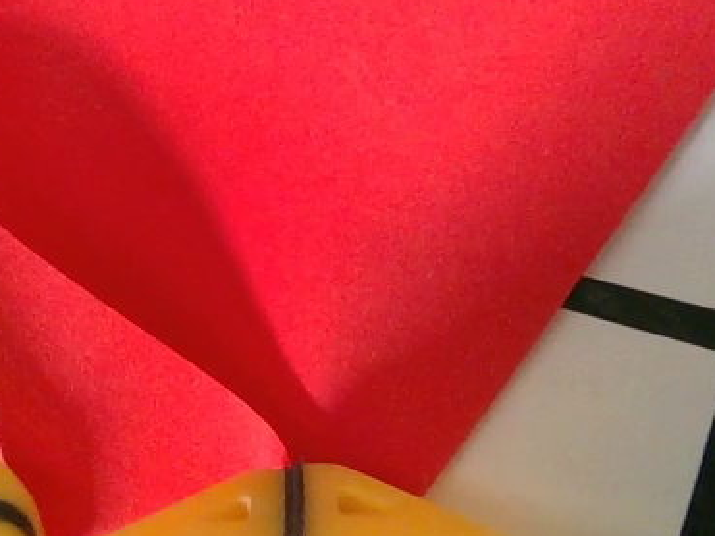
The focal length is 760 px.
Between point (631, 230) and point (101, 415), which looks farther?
point (101, 415)

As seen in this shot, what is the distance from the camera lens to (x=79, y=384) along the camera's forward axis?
107mm

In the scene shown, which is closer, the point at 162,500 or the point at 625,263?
the point at 625,263

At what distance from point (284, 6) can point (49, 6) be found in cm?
4.0

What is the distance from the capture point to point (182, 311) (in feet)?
0.338

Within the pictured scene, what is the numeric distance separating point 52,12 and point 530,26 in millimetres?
69

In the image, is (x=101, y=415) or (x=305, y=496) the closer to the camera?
(x=305, y=496)

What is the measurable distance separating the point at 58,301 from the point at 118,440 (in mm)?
22

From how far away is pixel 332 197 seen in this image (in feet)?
0.297

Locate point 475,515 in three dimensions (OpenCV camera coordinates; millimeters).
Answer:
(14, 29, 94)

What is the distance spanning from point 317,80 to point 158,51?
0.025 m

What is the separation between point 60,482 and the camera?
112 millimetres

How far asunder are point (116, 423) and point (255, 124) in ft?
0.155

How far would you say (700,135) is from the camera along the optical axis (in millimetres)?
75

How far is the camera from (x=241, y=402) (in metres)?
0.099

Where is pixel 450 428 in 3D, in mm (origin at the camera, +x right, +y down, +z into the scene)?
(11, 19, 92)

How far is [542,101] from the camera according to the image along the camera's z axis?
0.260 feet

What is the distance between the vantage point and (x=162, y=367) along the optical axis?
4.03 inches

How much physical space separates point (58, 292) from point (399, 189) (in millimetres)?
52

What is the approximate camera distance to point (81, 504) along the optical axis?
0.112 m

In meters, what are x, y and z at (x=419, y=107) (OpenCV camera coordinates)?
(0.007, -0.018, 0.084)
